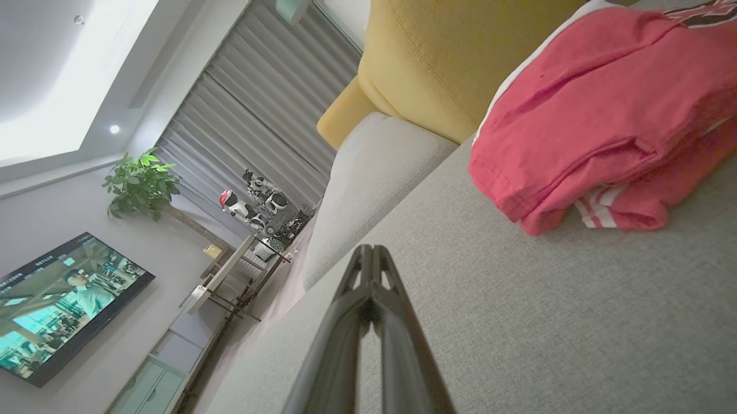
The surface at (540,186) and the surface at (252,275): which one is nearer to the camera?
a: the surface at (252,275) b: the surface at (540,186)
b

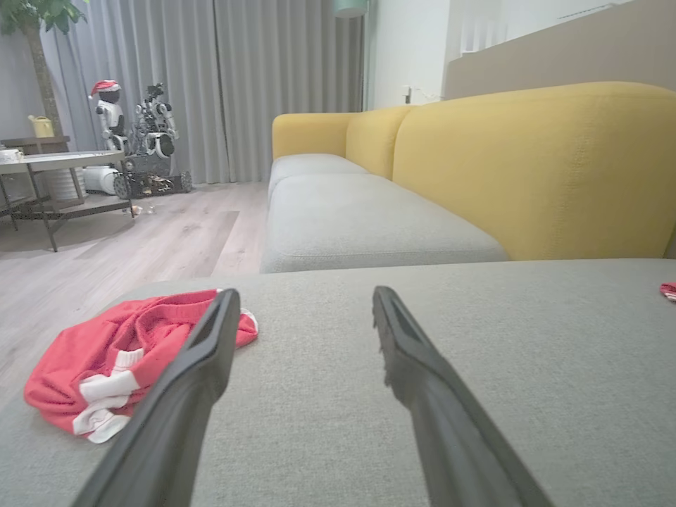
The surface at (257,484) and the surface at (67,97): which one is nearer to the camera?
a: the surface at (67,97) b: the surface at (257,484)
b

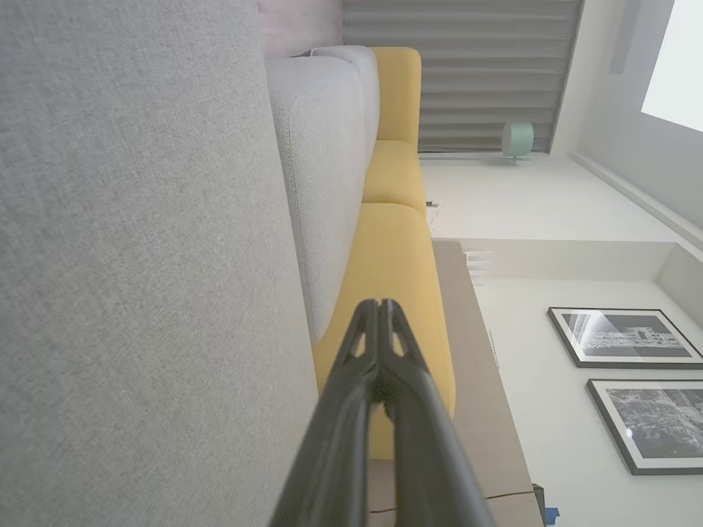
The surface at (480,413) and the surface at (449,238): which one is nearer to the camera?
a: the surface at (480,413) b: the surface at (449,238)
a

